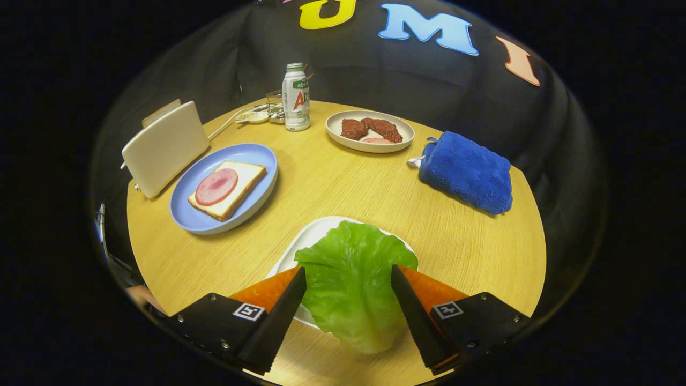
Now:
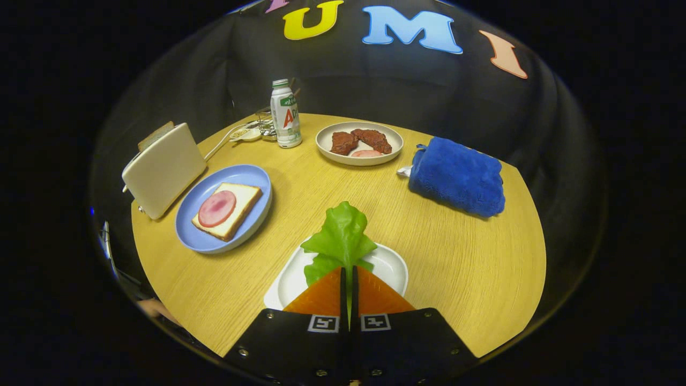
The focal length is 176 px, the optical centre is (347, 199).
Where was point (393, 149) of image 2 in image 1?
[404, 139]
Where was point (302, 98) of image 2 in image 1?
[313, 85]
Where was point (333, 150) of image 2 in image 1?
[343, 134]
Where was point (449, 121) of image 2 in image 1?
[459, 120]
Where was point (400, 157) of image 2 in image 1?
[410, 148]
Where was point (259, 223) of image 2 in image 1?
[261, 203]
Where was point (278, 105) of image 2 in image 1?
[290, 88]
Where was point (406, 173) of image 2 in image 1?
[416, 164]
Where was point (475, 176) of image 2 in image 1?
[486, 172]
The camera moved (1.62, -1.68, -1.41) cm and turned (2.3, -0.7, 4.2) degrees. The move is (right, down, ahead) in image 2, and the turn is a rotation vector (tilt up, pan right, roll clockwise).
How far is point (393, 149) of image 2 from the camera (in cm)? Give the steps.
Same point in image 1: (404, 139)
Lens distortion: too large to triangulate
Depth by eye ≈ 38.7 cm
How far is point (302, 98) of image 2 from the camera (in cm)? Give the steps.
Same point in image 1: (313, 85)
Lens distortion: too large to triangulate
Depth by eye ≈ 63.3 cm
